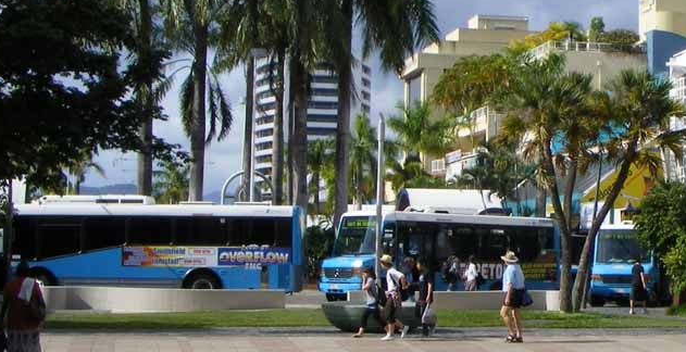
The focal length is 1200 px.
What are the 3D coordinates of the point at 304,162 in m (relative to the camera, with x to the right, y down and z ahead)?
(-1.31, -0.47, 41.31)

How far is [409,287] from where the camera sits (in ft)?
82.8

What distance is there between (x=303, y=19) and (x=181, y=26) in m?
3.96

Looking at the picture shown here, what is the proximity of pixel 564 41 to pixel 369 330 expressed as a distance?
53.6 meters

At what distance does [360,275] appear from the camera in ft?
120

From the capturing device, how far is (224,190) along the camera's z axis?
155 feet

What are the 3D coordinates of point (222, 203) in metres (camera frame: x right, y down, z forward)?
(-4.09, 0.94, 40.59)

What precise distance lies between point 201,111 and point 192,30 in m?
2.72

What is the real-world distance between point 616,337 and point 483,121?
49.4 metres

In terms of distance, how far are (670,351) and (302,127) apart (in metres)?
21.4

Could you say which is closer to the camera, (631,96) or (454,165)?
(631,96)

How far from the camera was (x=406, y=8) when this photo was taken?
3963 centimetres

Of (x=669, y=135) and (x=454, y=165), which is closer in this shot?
(x=669, y=135)

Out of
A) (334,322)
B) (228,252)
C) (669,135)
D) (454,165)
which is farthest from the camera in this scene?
(454,165)

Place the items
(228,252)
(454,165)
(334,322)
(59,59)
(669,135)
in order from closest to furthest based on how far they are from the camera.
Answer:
(59,59) < (334,322) < (669,135) < (228,252) < (454,165)

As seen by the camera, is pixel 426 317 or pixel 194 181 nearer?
pixel 426 317

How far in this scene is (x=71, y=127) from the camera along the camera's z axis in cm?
2130

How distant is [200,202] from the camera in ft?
126

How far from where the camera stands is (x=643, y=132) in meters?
29.2

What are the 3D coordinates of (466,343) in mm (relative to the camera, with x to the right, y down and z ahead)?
(2384, 3231, 23084)

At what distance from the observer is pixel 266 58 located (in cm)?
4410

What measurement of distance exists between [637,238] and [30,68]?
24.5m

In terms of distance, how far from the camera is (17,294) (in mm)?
15448
